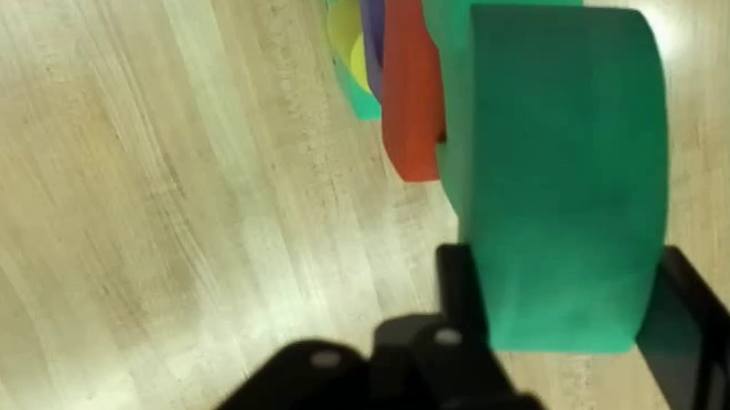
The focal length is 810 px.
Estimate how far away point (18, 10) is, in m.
0.47
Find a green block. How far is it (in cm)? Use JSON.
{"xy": [566, 214], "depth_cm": 15.9}
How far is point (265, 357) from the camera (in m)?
0.61
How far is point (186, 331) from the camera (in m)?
0.59
